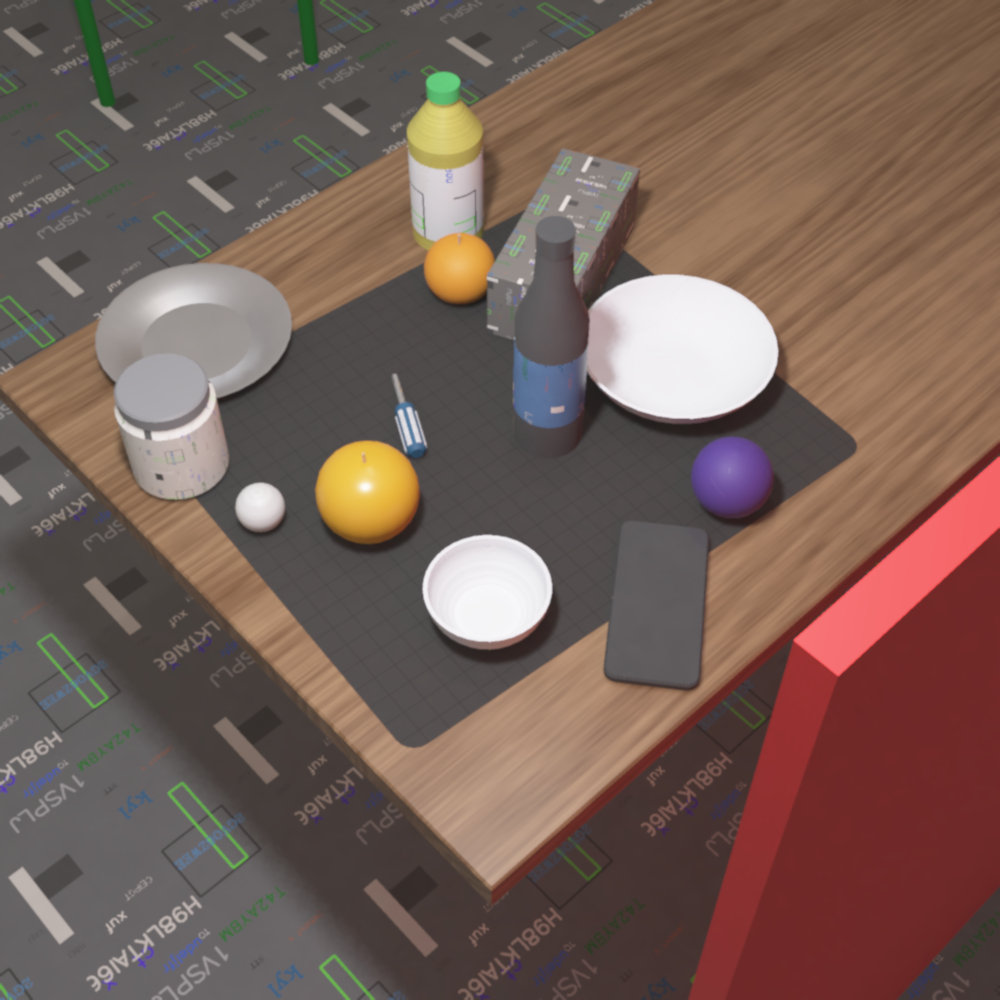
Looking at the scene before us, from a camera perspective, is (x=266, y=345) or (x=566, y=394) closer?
(x=566, y=394)

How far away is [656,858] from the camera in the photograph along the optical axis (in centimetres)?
174.9

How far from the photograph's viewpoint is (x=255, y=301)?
1355mm

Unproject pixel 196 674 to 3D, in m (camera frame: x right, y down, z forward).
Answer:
(-0.395, 0.227, 1.906)

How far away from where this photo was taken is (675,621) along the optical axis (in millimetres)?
1141

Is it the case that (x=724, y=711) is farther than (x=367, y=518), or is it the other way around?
(x=724, y=711)

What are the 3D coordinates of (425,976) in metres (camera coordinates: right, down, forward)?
(-0.084, 0.540, 1.661)

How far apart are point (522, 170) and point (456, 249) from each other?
0.671 ft

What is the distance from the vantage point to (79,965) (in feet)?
5.47

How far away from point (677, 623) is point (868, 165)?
0.61 meters

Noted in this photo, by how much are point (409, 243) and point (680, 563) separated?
45.2 cm

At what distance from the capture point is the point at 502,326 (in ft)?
4.37

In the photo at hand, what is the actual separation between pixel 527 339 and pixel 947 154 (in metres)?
0.61

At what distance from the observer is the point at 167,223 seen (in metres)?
2.45

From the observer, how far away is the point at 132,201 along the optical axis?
2.48m

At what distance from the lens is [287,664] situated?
1127 mm

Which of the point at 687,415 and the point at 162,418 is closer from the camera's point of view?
the point at 162,418
